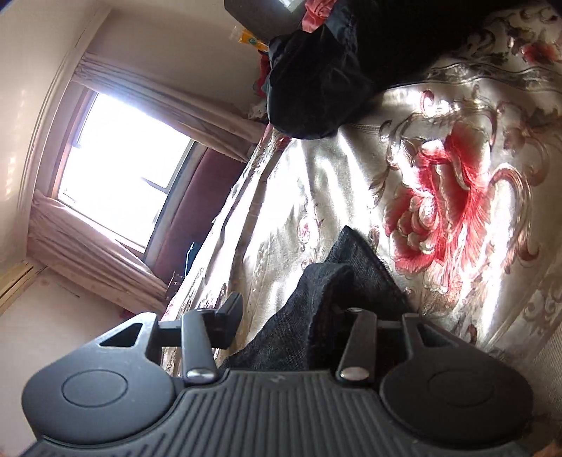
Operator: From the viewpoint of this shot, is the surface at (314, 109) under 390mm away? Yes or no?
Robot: yes
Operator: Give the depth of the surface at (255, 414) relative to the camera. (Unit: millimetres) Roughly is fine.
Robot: 44mm
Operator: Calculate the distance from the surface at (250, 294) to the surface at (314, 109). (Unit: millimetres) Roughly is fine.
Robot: 264mm
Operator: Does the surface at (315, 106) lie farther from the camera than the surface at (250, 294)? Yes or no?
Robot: no
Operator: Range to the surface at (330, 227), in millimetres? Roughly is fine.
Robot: 262mm
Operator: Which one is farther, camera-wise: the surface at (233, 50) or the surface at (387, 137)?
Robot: the surface at (233, 50)
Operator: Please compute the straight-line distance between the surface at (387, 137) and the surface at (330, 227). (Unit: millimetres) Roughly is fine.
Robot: 107mm
